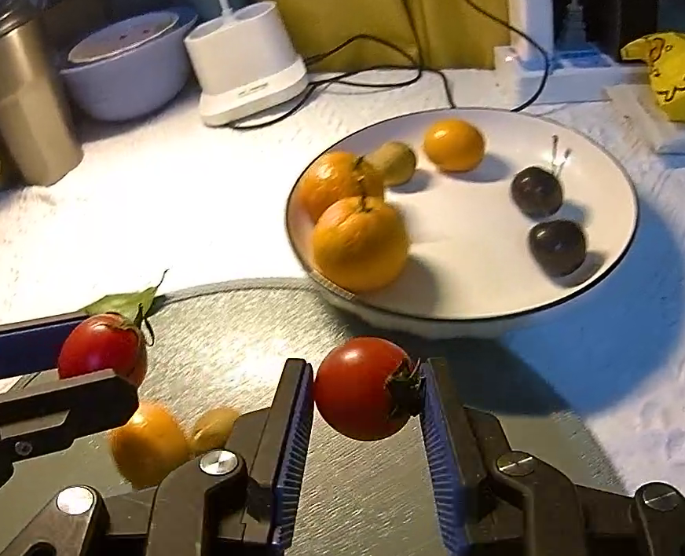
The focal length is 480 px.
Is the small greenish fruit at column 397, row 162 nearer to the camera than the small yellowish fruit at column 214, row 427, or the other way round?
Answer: Should be the small yellowish fruit.
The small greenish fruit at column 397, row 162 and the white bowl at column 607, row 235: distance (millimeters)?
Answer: Estimated: 124 millimeters.
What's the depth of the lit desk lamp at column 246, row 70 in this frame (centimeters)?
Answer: The depth is 40.7 centimeters.
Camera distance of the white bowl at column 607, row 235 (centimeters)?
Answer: 20.8 centimeters from the camera.
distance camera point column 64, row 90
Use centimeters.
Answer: About 36.8 centimeters from the camera.
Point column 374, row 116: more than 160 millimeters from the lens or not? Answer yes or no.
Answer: yes
